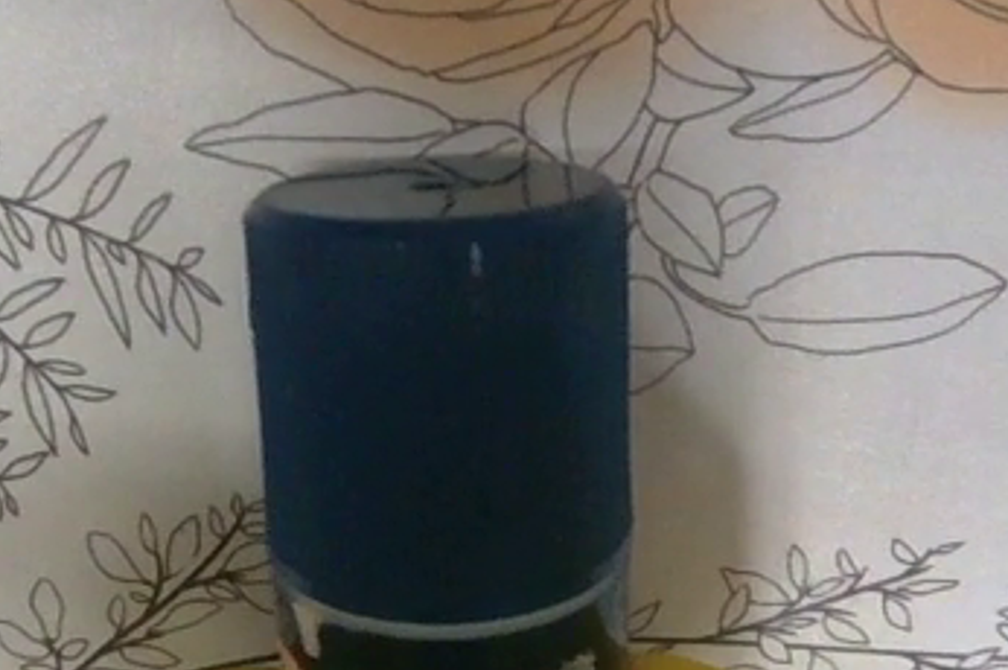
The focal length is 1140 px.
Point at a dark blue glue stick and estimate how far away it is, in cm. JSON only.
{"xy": [441, 321], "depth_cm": 6.2}
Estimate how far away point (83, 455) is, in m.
0.09
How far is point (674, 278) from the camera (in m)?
0.09
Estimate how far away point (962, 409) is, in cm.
9.3
